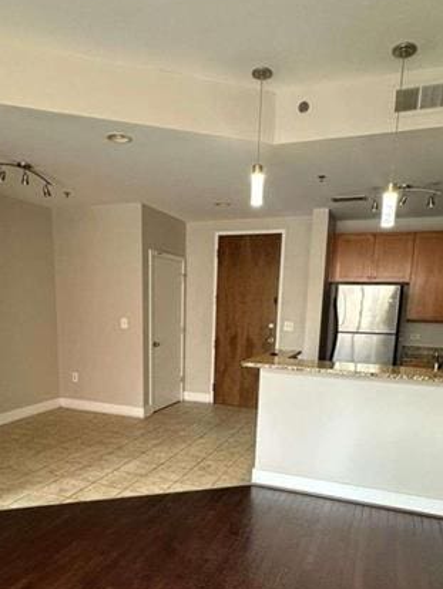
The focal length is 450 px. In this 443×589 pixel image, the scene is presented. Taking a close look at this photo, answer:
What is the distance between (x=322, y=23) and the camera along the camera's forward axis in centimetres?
257

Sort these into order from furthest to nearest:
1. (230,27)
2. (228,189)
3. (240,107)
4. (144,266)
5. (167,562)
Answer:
1. (144,266)
2. (228,189)
3. (240,107)
4. (230,27)
5. (167,562)

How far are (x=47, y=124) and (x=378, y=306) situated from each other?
12.7 feet

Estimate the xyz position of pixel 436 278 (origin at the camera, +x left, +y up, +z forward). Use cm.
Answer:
(-245, 11, 529)

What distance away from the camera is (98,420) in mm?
5099

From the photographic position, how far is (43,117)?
2970mm

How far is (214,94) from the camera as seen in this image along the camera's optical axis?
10.3ft

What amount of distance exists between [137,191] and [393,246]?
2.95m

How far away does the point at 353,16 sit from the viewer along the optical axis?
8.24ft

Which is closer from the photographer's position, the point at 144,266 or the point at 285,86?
the point at 285,86

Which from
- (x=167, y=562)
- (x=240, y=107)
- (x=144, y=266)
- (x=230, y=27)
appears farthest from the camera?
(x=144, y=266)

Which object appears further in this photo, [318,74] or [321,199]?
[321,199]

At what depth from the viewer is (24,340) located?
5.28m

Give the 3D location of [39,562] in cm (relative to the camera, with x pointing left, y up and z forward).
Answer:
(101, -149, 219)

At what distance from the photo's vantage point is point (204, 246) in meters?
6.26

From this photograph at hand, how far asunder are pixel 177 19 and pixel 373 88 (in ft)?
4.08

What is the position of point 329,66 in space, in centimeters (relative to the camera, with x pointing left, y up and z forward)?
(-63, 126, 297)

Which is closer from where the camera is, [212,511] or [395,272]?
[212,511]

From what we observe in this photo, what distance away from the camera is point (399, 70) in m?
2.98

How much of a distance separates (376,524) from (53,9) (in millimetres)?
3459

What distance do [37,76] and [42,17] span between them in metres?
0.33

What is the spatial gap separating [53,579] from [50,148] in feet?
9.64

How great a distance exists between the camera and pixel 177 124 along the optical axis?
306 cm
